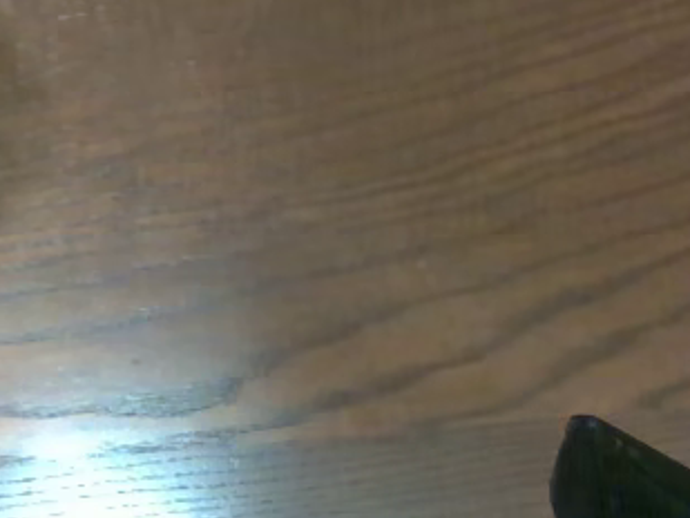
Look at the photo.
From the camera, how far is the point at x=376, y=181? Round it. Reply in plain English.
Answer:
I'd say 26 cm.
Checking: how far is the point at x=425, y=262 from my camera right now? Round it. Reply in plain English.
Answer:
27 cm, roughly.
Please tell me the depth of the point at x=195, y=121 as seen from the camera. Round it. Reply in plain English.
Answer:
25 cm or so.
